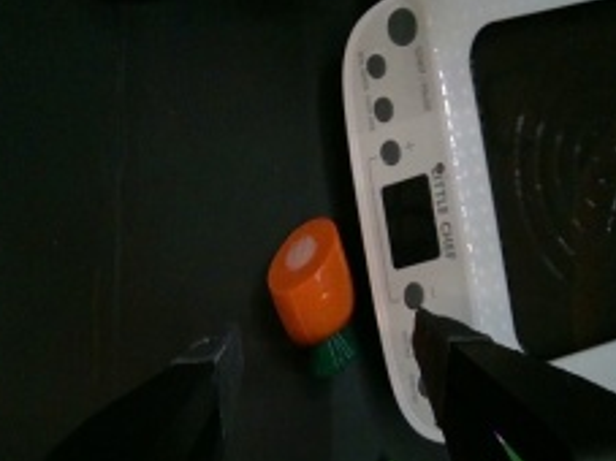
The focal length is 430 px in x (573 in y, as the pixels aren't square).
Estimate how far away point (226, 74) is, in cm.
21.1
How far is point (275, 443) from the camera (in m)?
0.20
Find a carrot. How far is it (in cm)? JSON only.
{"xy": [308, 280], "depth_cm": 17.8}
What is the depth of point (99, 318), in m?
0.20
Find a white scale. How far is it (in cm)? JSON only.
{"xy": [541, 161], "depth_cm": 18.9}
